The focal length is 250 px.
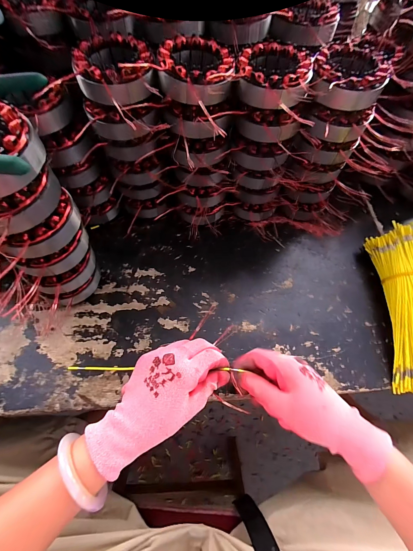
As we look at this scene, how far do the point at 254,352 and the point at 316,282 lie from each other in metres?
0.196

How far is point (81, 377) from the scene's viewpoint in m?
0.320

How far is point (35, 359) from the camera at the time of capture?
325mm

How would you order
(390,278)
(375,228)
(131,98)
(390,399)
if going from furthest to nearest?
(390,399) → (375,228) → (390,278) → (131,98)

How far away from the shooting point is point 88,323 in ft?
1.162

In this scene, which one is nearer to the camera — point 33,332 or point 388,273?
point 33,332

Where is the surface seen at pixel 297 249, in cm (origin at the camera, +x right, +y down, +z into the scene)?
(16.1, -4.6, 43.6)

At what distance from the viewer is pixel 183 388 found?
0.238 metres

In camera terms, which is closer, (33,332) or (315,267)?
(33,332)

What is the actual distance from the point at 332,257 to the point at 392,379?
0.664ft

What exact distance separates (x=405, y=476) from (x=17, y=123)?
0.438m

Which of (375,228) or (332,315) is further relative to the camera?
(375,228)

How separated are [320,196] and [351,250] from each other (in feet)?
0.374

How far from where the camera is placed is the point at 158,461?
0.748 meters

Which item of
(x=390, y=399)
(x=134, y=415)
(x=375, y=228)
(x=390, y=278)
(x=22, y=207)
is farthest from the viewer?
(x=390, y=399)

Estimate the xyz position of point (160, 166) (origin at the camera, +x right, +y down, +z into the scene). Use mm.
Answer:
(-69, -163, 367)

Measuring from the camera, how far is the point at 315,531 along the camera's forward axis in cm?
35.7

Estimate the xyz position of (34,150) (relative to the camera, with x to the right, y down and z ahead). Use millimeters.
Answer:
(-144, -105, 205)

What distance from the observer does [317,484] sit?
44.5cm

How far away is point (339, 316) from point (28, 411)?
443 mm

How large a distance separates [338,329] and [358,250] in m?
0.161

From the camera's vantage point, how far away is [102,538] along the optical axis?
31.0 centimetres

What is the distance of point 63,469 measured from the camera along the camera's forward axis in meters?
0.209
